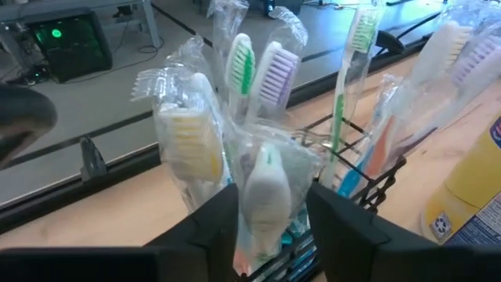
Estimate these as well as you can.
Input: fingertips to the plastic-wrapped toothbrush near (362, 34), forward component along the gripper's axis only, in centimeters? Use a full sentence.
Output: The forward offset of the plastic-wrapped toothbrush near (362, 34) from the gripper's fingertips along the gripper's pointing direction is 10.6 cm.
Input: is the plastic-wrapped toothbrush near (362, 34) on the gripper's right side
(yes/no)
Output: Yes
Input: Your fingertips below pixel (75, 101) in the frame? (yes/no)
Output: Yes.
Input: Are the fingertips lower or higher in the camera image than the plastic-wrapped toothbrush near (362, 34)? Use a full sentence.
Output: In the camera image, the fingertips appear lower than the plastic-wrapped toothbrush near (362, 34).
